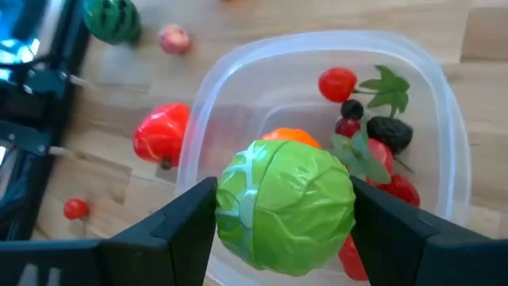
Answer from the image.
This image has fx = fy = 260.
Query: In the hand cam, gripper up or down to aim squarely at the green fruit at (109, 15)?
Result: For the jaws to point directly at the green fruit at (109, 15), the camera frame direction is up.
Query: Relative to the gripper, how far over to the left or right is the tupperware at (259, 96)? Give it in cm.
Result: Relative to the jaws, the side-to-side position of the tupperware at (259, 96) is 1.0 cm to the left.
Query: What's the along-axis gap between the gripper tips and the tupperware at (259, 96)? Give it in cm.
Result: In the gripper's forward direction, the gap from the tips to the tupperware at (259, 96) measures 13.6 cm.
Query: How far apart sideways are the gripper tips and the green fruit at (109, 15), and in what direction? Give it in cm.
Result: The horizontal offset in the image from the tool tip to the green fruit at (109, 15) is 19.2 cm to the left.
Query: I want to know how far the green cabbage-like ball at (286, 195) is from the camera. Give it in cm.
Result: The photo places the green cabbage-like ball at (286, 195) at a depth of 8.0 cm.
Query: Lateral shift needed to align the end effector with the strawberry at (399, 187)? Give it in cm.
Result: In the left-right direction, the strawberry at (399, 187) is displaced from the claw by 7.0 cm to the right.
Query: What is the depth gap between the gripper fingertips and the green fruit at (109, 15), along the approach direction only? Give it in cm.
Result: The gripper's remaining advance to be level with the green fruit at (109, 15) is 24.9 cm.
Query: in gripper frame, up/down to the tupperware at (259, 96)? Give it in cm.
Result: To line the gripper up with the tupperware at (259, 96) in its own frame, it must move 1.5 cm up.
